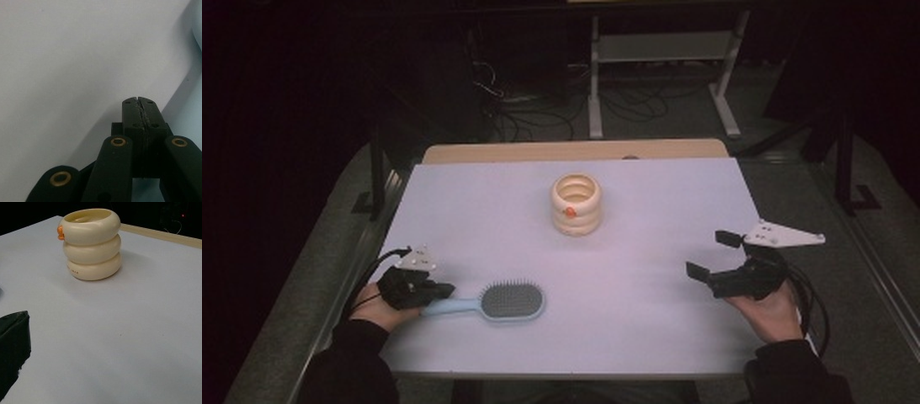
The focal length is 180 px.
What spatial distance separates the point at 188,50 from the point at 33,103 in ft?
0.387

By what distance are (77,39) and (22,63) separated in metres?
0.044

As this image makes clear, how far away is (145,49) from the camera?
0.438ft

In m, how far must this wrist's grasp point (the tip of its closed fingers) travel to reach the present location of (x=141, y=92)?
0.019

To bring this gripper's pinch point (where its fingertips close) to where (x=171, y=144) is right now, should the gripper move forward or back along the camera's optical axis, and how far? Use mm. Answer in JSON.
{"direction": "back", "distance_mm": 48}

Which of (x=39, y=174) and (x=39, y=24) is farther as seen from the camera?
(x=39, y=24)

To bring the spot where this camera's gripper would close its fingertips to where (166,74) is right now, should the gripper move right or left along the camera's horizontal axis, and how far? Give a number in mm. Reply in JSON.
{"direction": "right", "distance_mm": 24}

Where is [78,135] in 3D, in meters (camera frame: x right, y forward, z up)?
(-0.014, 0.120, -0.022)

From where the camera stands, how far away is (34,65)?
139 mm

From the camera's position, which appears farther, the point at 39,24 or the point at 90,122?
the point at 39,24

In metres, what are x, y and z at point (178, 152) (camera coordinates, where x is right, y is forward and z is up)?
(0.026, 0.058, -0.017)

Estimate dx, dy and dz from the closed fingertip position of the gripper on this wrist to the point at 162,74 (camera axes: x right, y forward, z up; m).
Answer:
(0.021, 0.014, 0.026)

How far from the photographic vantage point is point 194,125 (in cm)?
10.1

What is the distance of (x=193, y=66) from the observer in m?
0.126

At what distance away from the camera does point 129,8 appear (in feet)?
0.478

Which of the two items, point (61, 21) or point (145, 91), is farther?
point (61, 21)

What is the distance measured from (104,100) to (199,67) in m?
0.073

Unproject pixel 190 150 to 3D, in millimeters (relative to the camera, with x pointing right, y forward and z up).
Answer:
(31, 59, -17)

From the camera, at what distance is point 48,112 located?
12.7 centimetres

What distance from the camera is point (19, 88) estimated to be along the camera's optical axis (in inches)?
5.29

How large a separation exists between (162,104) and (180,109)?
0.012m

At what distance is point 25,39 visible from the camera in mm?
146

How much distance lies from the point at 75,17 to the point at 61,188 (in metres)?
0.134

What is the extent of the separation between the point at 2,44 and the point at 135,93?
0.108 metres

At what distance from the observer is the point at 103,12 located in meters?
0.147
